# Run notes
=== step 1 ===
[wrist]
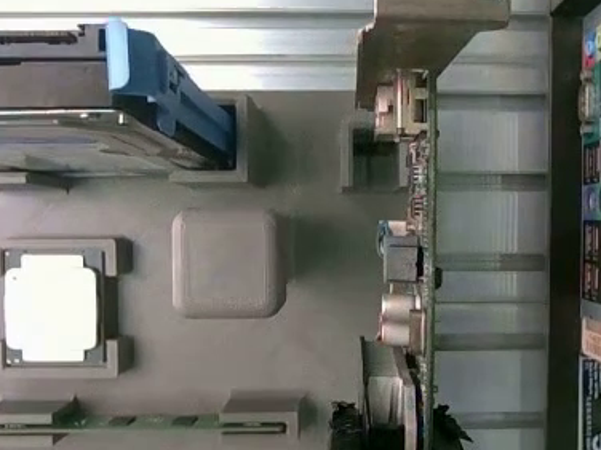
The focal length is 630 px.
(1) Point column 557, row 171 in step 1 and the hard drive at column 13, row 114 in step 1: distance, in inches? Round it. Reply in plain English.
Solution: A straight line from point column 557, row 171 in step 1 to the hard drive at column 13, row 114 in step 1 would be 9 inches long.
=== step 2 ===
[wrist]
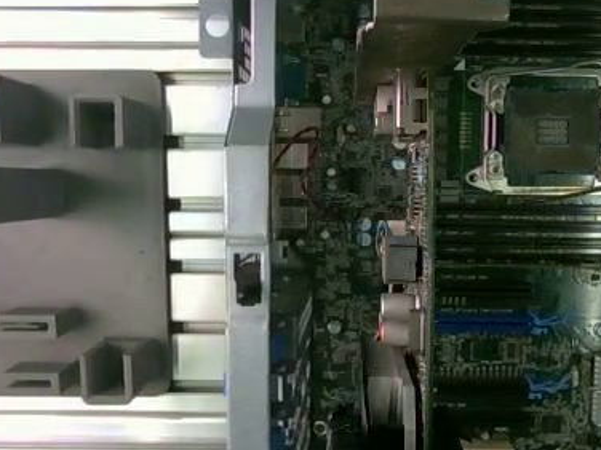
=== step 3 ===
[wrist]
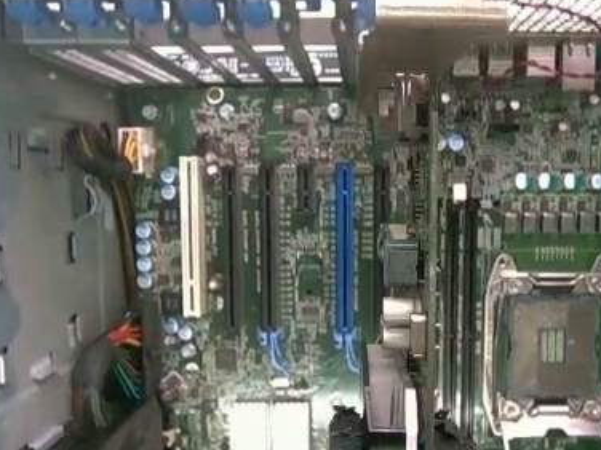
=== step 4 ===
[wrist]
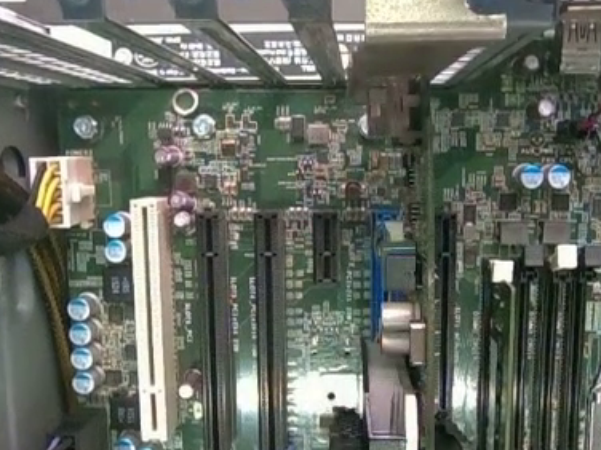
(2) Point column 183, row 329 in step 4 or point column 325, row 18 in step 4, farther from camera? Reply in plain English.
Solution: Of point column 183, row 329 in step 4 and point column 325, row 18 in step 4, the camera is farther from point column 183, row 329 in step 4.
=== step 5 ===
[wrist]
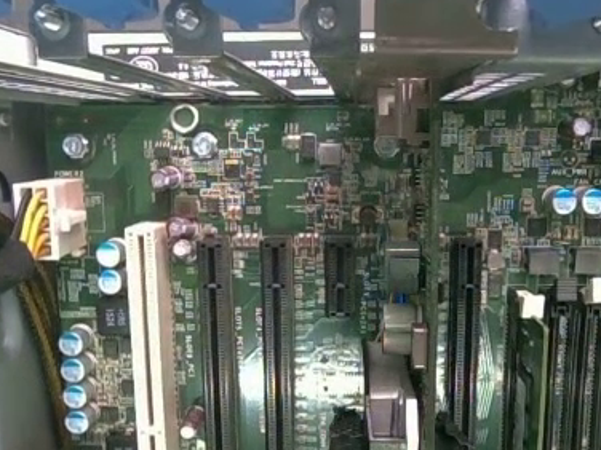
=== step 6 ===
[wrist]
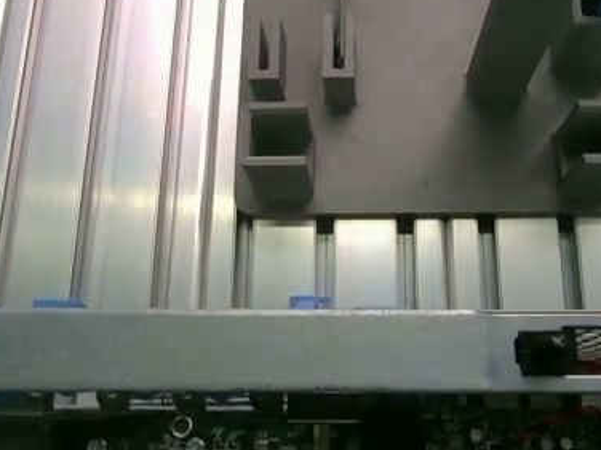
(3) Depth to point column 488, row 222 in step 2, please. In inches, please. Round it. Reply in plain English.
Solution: The distance from the camera to point column 488, row 222 in step 2 is 15 inches.
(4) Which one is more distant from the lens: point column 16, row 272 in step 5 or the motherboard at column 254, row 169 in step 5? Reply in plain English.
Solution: Seen from the camera, of point column 16, row 272 in step 5 and the motherboard at column 254, row 169 in step 5 the further one is the motherboard at column 254, row 169 in step 5.
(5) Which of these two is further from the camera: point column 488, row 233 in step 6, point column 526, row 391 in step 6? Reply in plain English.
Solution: Ranking point column 488, row 233 in step 6 and point column 526, row 391 in step 6 by depth, the farther comes out as point column 488, row 233 in step 6.
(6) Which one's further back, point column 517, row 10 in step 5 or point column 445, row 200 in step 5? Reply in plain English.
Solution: Between point column 517, row 10 in step 5 and point column 445, row 200 in step 5, the object deeper in the scene is point column 445, row 200 in step 5.
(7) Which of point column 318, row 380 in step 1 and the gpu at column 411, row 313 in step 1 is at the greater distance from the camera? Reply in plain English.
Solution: Between point column 318, row 380 in step 1 and the gpu at column 411, row 313 in step 1, the greater distance from the camera belongs to point column 318, row 380 in step 1.
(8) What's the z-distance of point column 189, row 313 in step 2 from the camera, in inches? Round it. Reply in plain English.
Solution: Point column 189, row 313 in step 2 lies at roughly 16 inches from the camera.
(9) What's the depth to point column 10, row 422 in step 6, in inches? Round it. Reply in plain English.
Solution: Seen from the camera, point column 10, row 422 in step 6 lies at a depth of 9 inches.
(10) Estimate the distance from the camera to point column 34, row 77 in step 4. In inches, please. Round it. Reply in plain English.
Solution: In camera coordinates, point column 34, row 77 in step 4 has a depth of 8 inches.
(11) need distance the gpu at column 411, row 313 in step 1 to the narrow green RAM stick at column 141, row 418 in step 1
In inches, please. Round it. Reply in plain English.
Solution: Taking depth into account, the gpu at column 411, row 313 in step 1 and the narrow green RAM stick at column 141, row 418 in step 1 are 8 inches apart.
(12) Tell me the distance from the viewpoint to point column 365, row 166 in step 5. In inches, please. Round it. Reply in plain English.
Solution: The camera depth at point column 365, row 166 in step 5 is 8 inches.
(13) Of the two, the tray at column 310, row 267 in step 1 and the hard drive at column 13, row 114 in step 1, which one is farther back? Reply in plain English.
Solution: Of the tray at column 310, row 267 in step 1 and the hard drive at column 13, row 114 in step 1, the one sitting further away is the tray.
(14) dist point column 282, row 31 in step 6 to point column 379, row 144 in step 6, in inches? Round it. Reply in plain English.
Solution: Taking depth into account, point column 282, row 31 in step 6 and point column 379, row 144 in step 6 are 3 inches apart.
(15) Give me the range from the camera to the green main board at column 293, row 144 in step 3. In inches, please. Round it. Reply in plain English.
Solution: The distance between the camera and the green main board at column 293, row 144 in step 3 comes out to 14 inches.
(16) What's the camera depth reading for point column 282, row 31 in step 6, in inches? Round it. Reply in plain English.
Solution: The camera is separated from point column 282, row 31 in step 6 by 13 inches.
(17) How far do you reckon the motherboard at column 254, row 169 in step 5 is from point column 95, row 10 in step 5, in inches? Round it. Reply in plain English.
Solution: Straight-line distance, the motherboard at column 254, row 169 in step 5 to point column 95, row 10 in step 5: 5 inches.
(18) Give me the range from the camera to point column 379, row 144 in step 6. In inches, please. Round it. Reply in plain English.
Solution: Point column 379, row 144 in step 6 appears at a camera distance of 12 inches.
